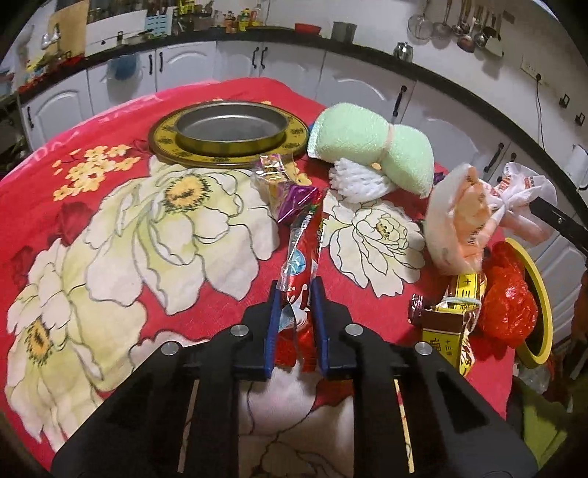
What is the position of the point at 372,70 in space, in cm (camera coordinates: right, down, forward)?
(29.1, -60.6, 64.2)

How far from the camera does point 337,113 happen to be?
20.6 cm

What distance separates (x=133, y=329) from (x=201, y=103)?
316 millimetres

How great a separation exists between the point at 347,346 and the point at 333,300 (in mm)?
59

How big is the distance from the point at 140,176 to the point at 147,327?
0.439ft

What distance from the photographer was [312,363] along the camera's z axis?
0.096m

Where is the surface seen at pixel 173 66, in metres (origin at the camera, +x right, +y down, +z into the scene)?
(-0.707, -0.983, 0.914)

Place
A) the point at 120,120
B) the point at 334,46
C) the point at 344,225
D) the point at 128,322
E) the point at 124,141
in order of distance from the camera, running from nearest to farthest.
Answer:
1. the point at 128,322
2. the point at 344,225
3. the point at 124,141
4. the point at 120,120
5. the point at 334,46

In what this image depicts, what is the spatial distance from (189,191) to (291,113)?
233 mm

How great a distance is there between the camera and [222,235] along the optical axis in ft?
0.464

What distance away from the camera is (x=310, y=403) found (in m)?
0.088

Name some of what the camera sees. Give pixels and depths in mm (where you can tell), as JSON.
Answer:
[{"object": "red floral counter", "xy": [92, 205]}, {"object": "wrapper", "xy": [301, 250], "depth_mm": 123}]

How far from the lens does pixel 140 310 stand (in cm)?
9.6

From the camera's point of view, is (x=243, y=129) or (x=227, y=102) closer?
(x=243, y=129)

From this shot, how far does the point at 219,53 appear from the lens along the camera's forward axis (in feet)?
3.410

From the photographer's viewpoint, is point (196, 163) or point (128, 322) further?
point (196, 163)

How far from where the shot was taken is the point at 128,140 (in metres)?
0.201

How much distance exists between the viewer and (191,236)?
0.133m
